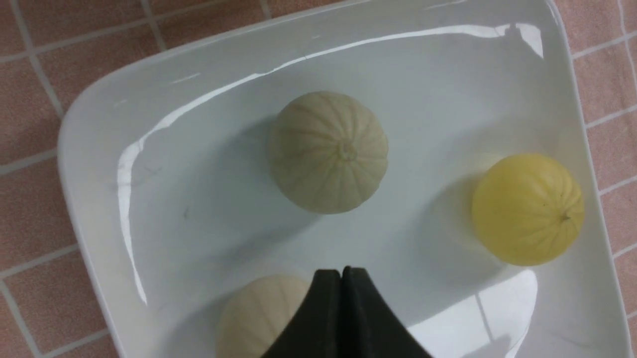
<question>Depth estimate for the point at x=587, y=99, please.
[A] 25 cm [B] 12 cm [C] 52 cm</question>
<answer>A</answer>
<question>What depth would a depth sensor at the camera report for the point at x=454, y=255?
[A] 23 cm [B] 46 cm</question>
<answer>A</answer>
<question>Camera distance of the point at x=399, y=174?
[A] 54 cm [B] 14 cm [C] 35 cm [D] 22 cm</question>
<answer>D</answer>
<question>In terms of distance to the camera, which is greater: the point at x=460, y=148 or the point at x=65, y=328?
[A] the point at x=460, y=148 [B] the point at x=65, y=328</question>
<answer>A</answer>
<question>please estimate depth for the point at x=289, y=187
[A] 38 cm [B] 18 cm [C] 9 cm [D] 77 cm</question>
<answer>B</answer>
